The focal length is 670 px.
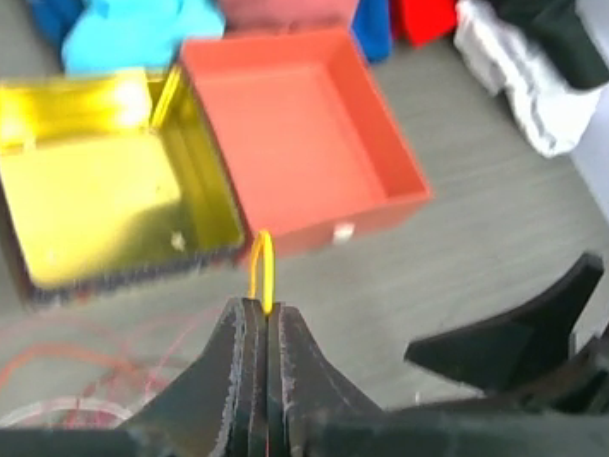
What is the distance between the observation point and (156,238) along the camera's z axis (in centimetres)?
55.1

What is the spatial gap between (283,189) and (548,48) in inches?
13.05

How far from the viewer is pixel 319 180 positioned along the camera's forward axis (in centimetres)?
64.8

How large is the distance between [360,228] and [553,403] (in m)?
0.340

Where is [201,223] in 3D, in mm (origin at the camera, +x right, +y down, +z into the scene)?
(-89, -4, 572)

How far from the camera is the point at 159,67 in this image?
571mm

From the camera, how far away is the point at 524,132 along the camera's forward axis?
0.801 meters

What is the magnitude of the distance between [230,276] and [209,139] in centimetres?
11.6

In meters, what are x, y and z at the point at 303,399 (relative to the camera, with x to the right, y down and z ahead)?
(0.000, 0.022, 0.085)

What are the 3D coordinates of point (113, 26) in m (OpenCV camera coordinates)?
(-0.160, -0.169, 0.556)

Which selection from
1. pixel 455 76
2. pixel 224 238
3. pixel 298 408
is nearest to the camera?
pixel 298 408

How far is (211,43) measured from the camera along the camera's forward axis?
0.597 m

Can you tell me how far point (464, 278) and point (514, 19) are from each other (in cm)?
28.4

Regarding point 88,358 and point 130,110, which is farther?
point 130,110

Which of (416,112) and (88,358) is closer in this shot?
(88,358)

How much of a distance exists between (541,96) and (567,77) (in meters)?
0.044

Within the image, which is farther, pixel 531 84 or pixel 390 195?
pixel 531 84

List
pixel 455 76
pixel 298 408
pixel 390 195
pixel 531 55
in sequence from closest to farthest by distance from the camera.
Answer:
pixel 298 408, pixel 390 195, pixel 531 55, pixel 455 76

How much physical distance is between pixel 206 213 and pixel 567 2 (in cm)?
44.2

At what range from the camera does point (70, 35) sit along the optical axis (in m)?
0.559

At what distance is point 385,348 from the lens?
600 millimetres

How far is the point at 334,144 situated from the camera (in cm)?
67.5

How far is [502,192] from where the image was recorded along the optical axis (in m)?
0.747
